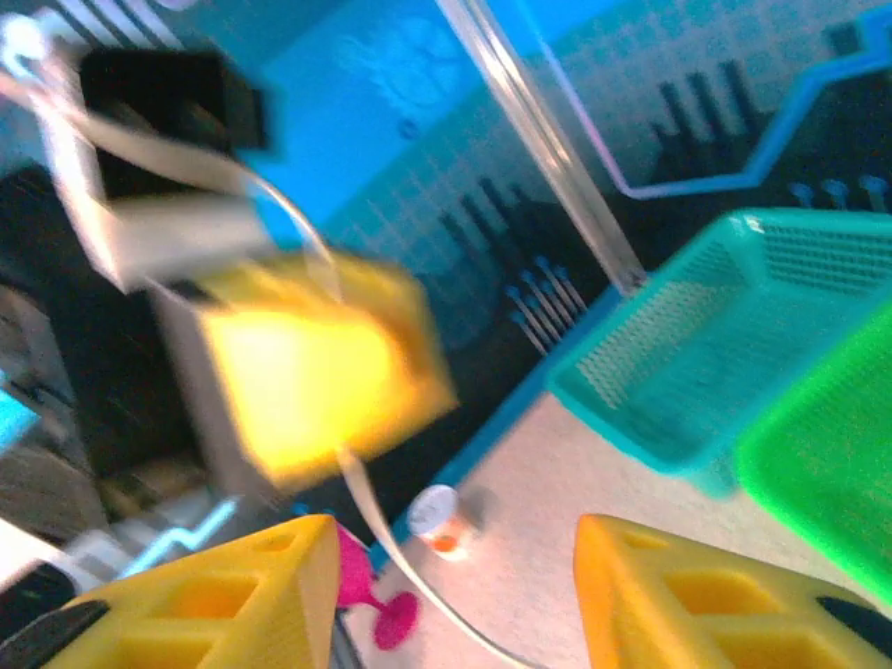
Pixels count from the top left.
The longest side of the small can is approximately 94 millimeters.
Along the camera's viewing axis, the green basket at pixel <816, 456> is 474 millimeters out.
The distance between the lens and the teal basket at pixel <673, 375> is 696 millimeters.
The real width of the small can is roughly 64 millimeters.
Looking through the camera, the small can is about 681 millimeters away.
